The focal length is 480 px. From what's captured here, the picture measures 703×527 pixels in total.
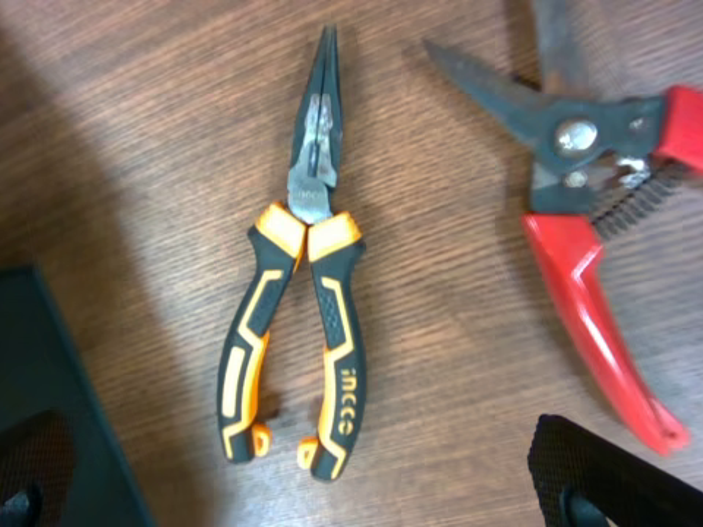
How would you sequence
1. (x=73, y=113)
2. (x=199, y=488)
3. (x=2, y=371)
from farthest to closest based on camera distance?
(x=199, y=488)
(x=73, y=113)
(x=2, y=371)

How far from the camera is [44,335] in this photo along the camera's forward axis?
0.18m

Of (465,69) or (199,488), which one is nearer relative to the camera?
(465,69)

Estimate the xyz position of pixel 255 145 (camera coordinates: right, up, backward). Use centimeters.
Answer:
(-3.7, 4.5, -18.0)

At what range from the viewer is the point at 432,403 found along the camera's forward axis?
0.635 feet

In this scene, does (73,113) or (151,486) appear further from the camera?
(151,486)

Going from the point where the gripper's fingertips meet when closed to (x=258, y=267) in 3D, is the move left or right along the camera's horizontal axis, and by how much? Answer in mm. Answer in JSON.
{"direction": "left", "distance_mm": 24}

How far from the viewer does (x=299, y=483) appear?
20.2 centimetres

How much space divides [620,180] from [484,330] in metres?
0.07

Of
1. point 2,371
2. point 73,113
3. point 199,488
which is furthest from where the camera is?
point 199,488

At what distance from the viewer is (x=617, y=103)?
16.1cm

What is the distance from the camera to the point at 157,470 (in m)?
0.20

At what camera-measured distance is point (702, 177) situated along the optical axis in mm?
176

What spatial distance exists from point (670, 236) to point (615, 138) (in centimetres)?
4.5

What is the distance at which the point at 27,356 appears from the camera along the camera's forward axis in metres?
0.17

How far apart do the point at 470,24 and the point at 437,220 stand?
7.0cm

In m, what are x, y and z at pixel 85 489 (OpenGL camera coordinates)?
(-0.102, -0.087, -0.171)

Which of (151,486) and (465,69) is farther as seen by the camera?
(151,486)

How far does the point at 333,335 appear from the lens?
0.17 m

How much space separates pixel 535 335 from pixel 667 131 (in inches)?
3.17

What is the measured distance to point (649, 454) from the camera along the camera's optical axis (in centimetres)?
19.3

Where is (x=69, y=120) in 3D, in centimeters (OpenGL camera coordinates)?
(-11.5, 5.8, -18.2)

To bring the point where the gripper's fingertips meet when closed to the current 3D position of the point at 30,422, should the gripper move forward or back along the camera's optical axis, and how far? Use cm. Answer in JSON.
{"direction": "back", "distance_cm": 1.7}

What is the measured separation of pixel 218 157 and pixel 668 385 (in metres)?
0.19

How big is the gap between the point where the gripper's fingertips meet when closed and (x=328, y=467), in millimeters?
93

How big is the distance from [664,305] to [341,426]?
12.5 cm

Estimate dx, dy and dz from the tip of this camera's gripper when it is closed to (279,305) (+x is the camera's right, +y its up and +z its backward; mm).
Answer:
(-17, 19, -80)
